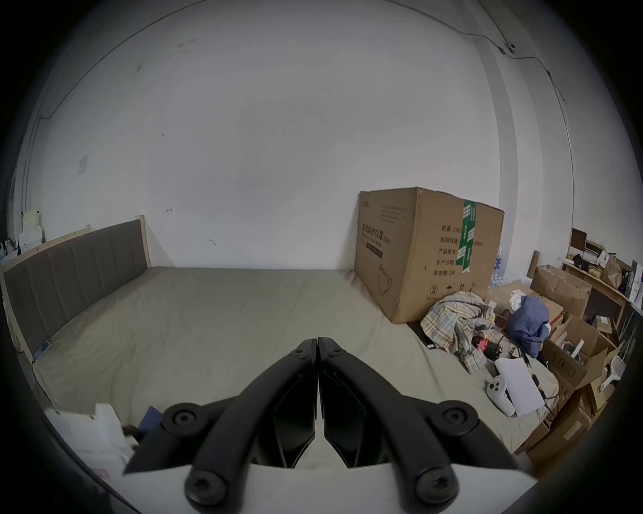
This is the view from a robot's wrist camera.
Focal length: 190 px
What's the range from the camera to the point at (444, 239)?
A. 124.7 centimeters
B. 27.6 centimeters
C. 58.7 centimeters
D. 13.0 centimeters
C
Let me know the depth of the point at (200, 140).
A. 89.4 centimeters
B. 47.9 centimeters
A
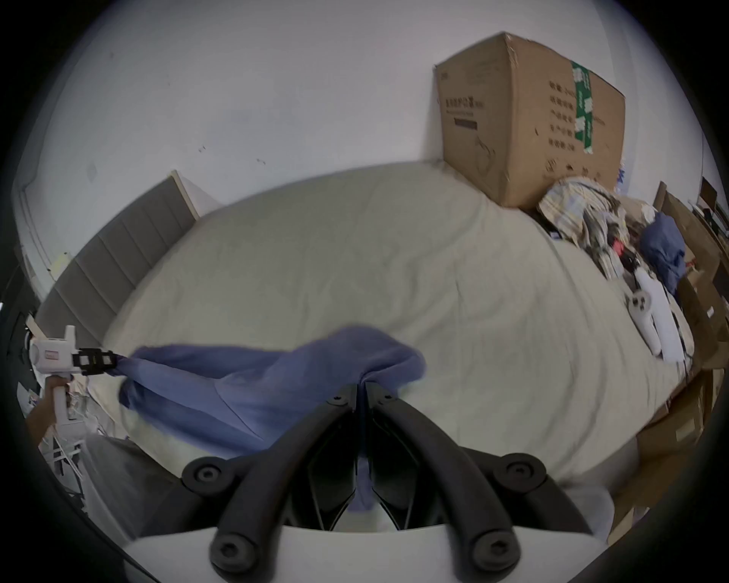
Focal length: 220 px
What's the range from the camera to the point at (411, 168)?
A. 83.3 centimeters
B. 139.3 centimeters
A
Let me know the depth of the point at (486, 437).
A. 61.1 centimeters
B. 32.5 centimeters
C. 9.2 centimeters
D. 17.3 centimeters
D
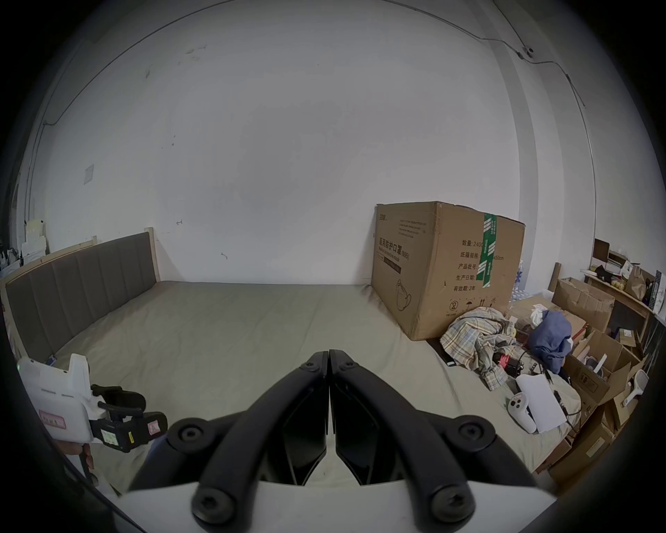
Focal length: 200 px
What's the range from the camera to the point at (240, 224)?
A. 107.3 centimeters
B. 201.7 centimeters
A
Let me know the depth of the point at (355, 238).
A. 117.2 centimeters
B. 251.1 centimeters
A
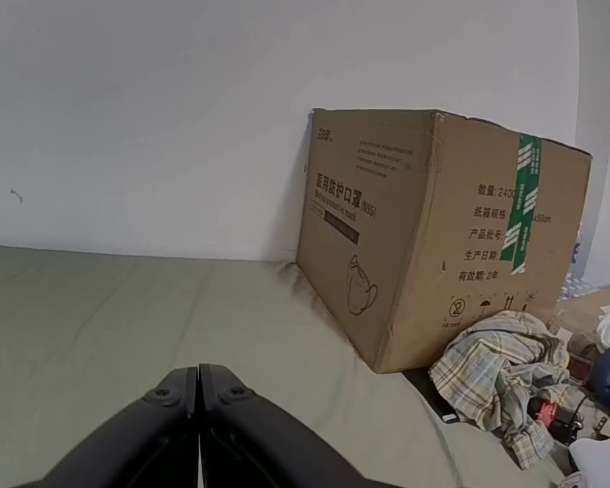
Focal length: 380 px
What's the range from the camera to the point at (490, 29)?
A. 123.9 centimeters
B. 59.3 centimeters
A
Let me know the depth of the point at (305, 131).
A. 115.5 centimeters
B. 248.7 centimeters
A
